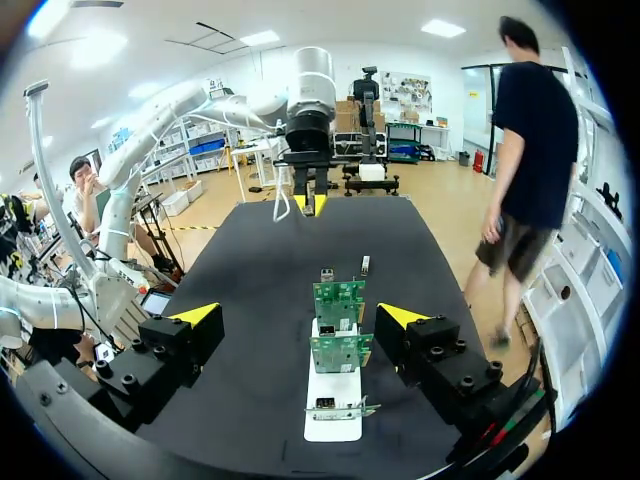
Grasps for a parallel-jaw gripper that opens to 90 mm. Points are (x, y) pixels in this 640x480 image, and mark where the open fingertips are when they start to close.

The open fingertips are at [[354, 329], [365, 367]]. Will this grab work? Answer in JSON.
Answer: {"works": true}

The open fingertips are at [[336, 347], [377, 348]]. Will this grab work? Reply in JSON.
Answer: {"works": false, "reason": "finger_hits_object"}

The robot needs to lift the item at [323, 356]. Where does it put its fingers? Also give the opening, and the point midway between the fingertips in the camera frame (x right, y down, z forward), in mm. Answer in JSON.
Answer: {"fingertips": [[302, 352], [376, 342]], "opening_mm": 84, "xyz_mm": [38, 128, 207]}

